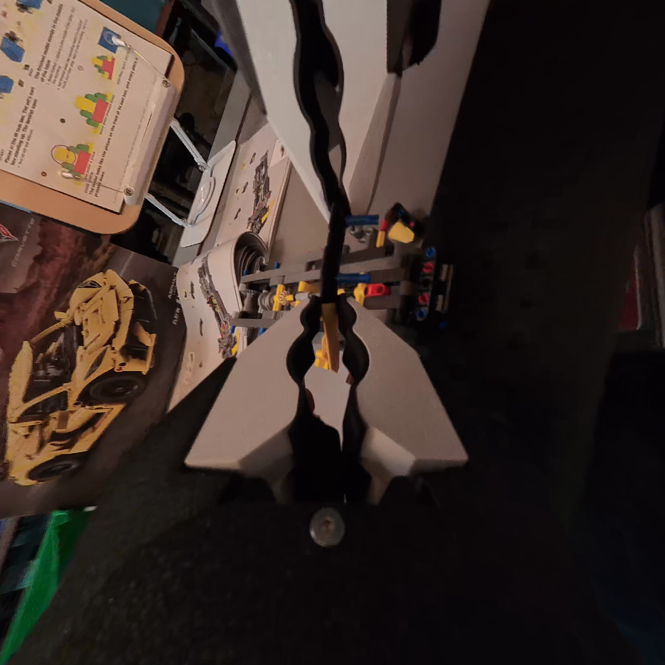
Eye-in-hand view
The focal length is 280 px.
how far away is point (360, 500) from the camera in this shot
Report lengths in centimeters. Roughly 17.2 cm.
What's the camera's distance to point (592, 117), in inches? Roughly 5.4 in.
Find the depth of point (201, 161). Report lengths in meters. Roughly 0.615 m.
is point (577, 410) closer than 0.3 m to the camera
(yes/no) Yes.
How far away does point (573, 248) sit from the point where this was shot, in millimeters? Roughly 131 mm.
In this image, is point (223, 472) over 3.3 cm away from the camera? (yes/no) Yes.
